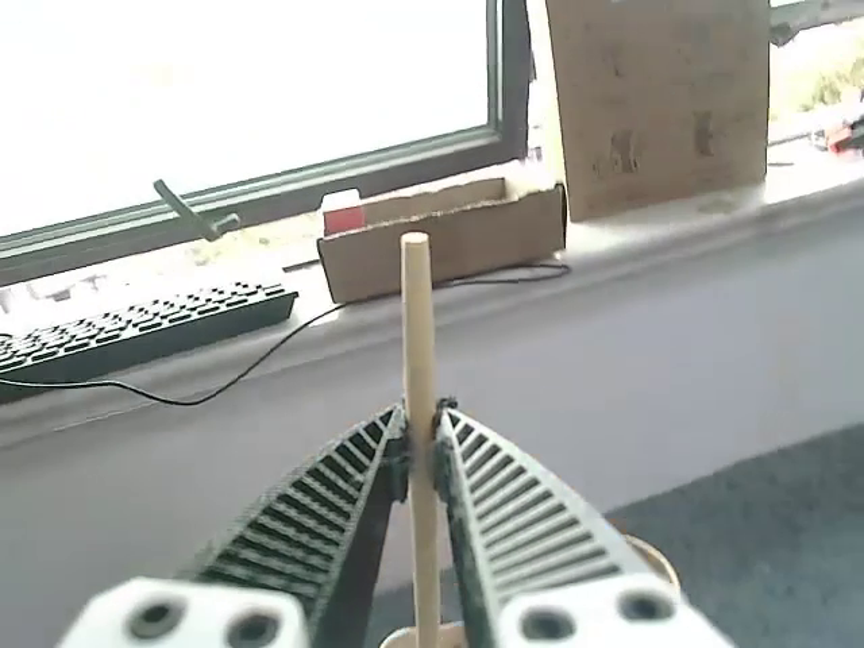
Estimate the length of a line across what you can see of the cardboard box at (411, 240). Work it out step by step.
Physical span: about 17.6 cm
Edges: (322, 260), (564, 207)
Span in the image = sqrt((564 - 322)^2 + (260 - 207)^2) = 248 px
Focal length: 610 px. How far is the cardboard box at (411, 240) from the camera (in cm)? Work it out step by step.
Distance = focal length * physical span / span in the image = 610 * 17.6 / 248 = 43.3 cm
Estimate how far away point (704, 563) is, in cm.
50.6
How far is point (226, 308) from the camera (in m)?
0.419
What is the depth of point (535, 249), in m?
0.449
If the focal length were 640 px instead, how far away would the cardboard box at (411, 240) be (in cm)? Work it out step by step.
Distance = focal length * physical span / span in the image = 640 * 17.6 / 248 = 45.4 cm
